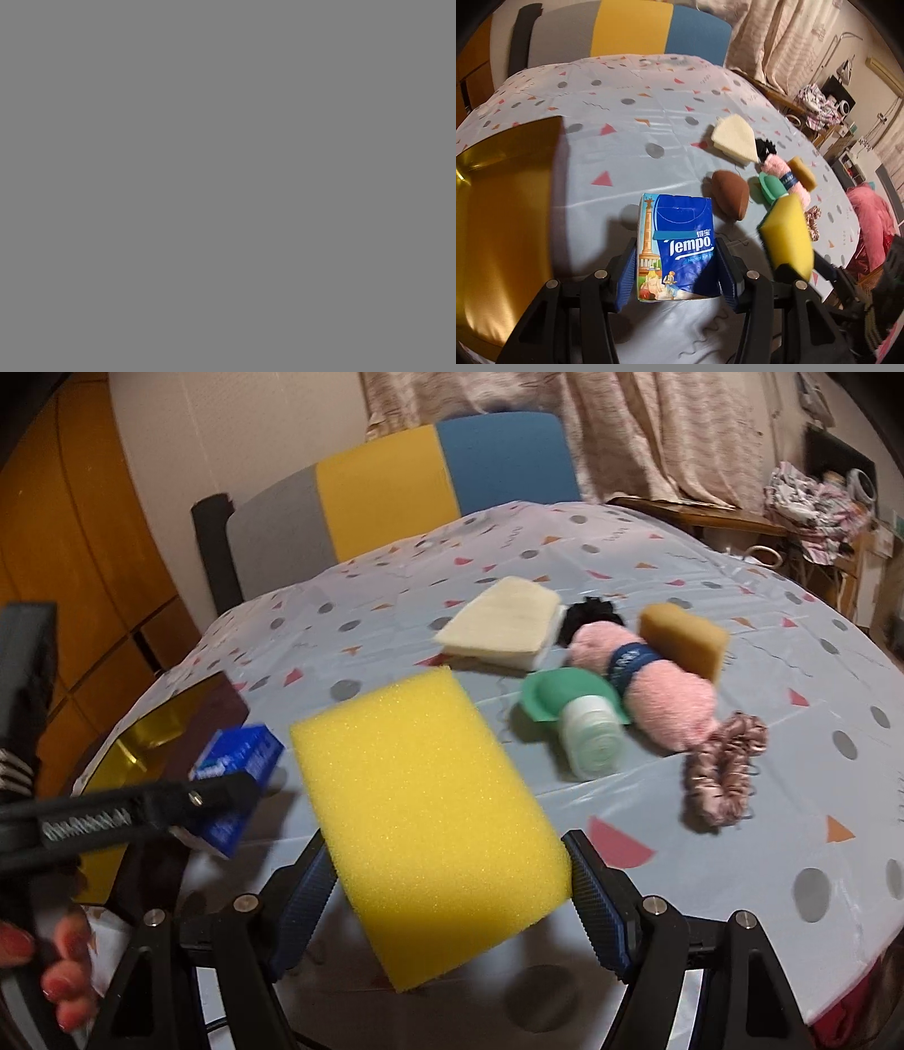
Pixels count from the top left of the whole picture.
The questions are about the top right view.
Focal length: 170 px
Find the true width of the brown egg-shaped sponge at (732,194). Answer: Approx. 51 mm
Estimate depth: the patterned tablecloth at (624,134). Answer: Approx. 251 mm
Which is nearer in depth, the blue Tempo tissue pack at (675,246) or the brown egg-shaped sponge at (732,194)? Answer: The blue Tempo tissue pack
